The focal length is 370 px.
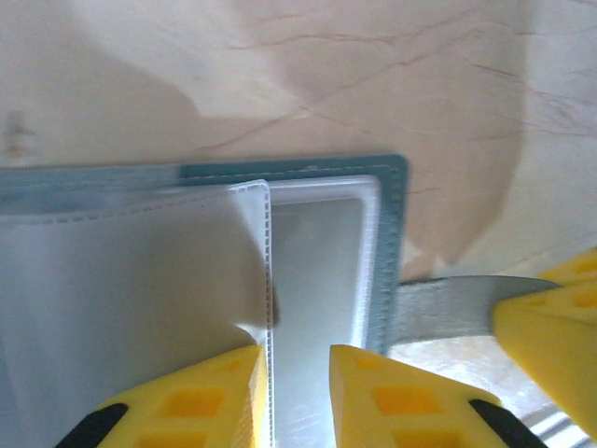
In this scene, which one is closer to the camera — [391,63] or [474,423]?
[474,423]

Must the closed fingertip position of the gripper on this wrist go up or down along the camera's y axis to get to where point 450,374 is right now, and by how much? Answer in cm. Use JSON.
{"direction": "down", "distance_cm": 2.2}

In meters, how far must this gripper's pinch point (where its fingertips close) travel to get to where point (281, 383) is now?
0.017

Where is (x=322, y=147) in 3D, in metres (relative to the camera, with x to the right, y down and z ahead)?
(0.007, -0.019, 0.089)

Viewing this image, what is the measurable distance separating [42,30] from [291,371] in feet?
0.319

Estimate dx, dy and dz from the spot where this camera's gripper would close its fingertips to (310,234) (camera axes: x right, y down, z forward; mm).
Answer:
(4, -33, 1)

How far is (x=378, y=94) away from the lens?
90 mm

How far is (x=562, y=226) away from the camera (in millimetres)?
135

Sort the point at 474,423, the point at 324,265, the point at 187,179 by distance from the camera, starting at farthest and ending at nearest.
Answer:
the point at 324,265 → the point at 187,179 → the point at 474,423

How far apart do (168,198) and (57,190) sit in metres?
0.020

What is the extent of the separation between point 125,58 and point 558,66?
119mm

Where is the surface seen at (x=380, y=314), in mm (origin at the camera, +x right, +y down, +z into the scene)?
(27, 27, 113)

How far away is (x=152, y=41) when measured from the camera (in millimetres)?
68

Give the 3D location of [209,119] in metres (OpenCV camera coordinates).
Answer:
(-0.018, -0.022, 0.077)

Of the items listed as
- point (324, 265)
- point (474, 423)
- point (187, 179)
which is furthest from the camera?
point (324, 265)

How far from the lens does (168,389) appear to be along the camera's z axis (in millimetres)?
68

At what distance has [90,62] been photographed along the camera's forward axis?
6.6cm

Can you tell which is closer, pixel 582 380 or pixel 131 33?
pixel 131 33

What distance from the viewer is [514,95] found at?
0.347ft

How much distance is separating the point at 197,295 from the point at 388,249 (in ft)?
0.180

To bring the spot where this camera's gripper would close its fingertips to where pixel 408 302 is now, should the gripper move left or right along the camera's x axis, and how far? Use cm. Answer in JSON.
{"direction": "right", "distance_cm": 3.6}

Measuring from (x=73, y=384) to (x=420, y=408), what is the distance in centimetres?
7.3

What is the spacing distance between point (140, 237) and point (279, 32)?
0.170ft

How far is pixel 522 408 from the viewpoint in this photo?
171 millimetres

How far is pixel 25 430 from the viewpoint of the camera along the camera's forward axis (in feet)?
0.261

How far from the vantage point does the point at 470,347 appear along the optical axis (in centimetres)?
13.9

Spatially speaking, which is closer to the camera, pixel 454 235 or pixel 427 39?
pixel 427 39
